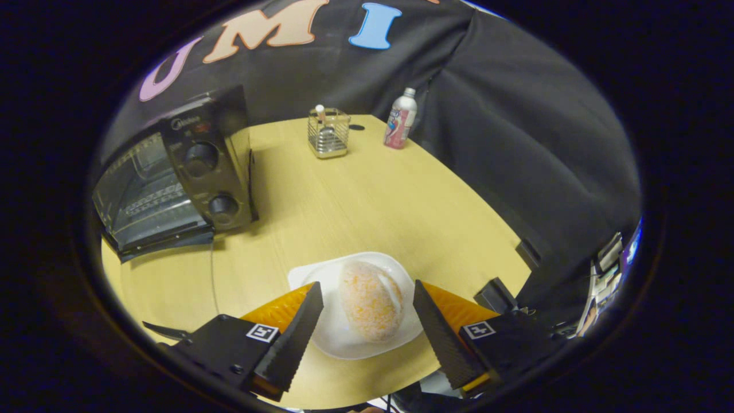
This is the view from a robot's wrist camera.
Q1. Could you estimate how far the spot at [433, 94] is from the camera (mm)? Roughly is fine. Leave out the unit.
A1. 657

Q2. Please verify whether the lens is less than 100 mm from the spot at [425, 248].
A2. Nope.

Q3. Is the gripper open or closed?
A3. The gripper is open, with its two jaws spread apart.

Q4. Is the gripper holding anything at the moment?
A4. It doesn't appear to be holding anything, though its jaws are on either side of the bread on the white plate.

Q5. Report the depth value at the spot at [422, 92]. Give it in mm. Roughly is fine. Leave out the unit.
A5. 679

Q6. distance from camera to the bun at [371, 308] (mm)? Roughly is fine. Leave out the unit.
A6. 152

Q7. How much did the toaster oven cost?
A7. Can't tell from the photo.

